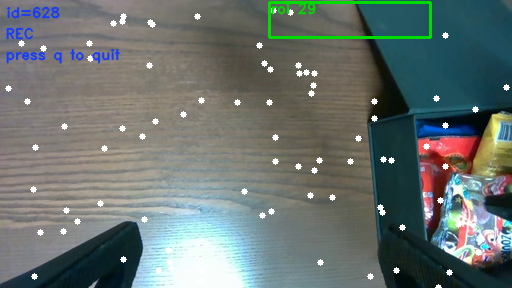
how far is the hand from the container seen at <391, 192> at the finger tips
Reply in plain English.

The container seen at <391, 192> is 254 mm away.

